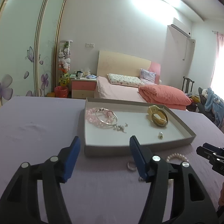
If I'm looking through this camera, how far away is the bed located at 123,91? In meters, please.
Answer:
1.55 m
If I'm looking through this camera, how far away is the grey tray located at 181,124? In meters, please.
Answer:
0.32 m
If I'm looking through this camera, how far away is the spot at 179,104? In meters, please.
Answer:
1.26 m
If I'm looking through this camera, how far away is the pearl earring located at 160,135? In meters, please.
Answer:
0.27 m
If I'm looking through this camera, how far away is the spot at 127,39? In meters, please.
Answer:
1.85 m
If I'm looking through this camera, how far away is the spot at 75,74? In meters, please.
Answer:
1.88 m
If you measured from the camera, would the spot at 130,198 or the spot at 45,184 be closer?
Answer:
the spot at 45,184
Work out how far the spot at 89,76 is from the camera's viewpoint. In meters, please.
Answer:
1.89 m
